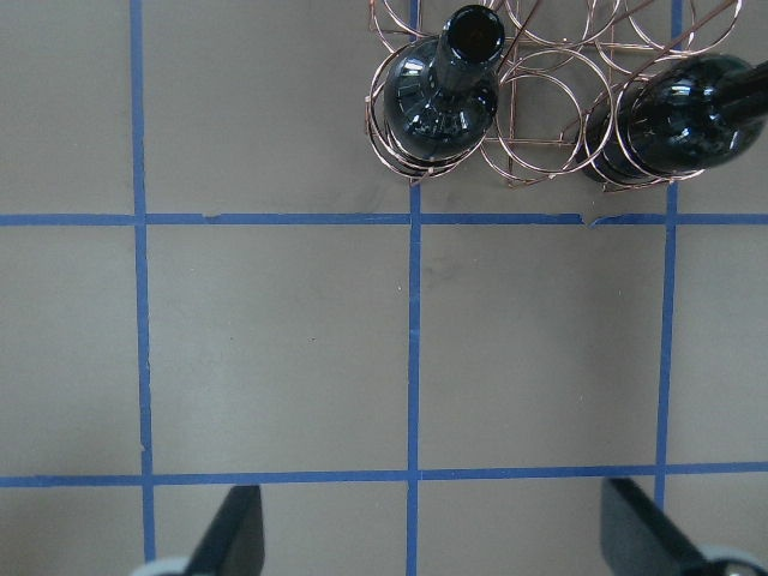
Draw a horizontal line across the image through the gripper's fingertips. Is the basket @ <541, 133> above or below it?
The basket @ <541, 133> appears above the gripper's fingertips in the image.
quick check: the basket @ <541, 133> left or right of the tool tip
For the basket @ <541, 133>, it's right.
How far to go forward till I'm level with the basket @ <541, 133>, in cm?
35.5 cm ahead.
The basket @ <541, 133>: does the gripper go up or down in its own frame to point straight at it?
Move up.
